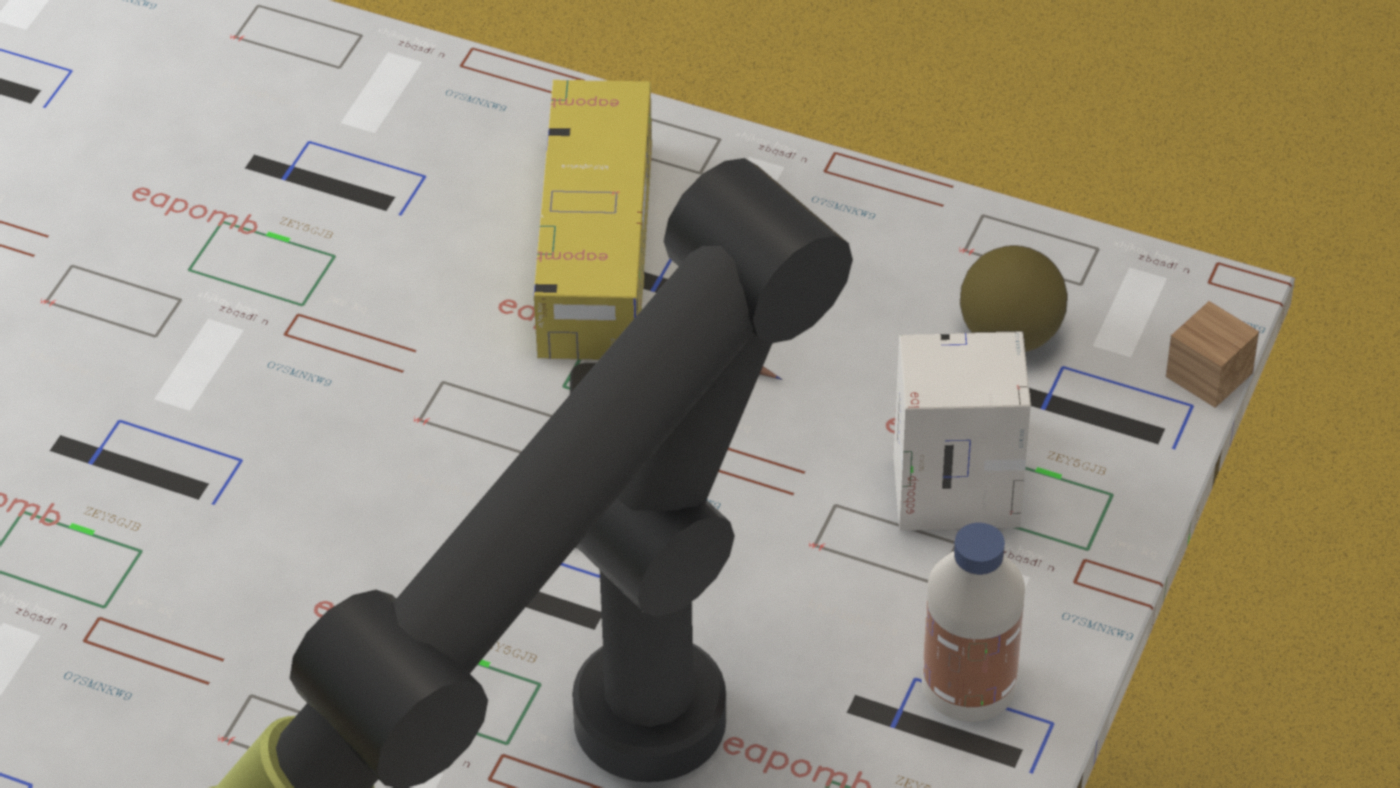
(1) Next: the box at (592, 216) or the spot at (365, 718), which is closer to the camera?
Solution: spot at (365, 718)
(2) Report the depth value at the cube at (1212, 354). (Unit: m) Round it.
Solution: 2.5
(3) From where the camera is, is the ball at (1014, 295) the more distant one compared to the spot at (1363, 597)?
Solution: No
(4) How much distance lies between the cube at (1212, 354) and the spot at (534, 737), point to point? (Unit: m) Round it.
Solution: 0.5
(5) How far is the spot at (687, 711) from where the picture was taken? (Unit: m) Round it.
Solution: 2.4
